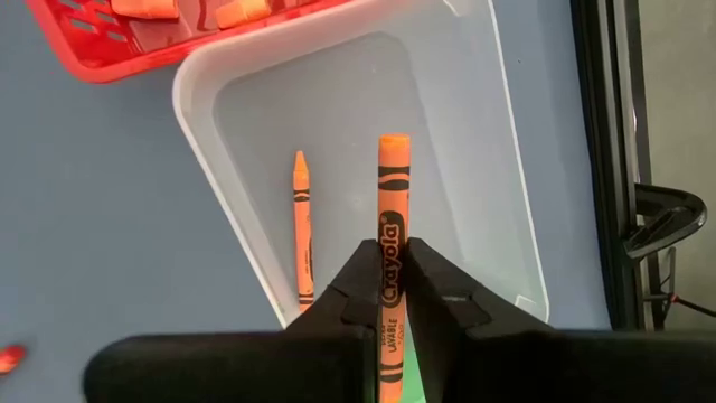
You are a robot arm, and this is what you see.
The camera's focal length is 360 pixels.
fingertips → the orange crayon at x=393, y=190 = 0.025 metres.
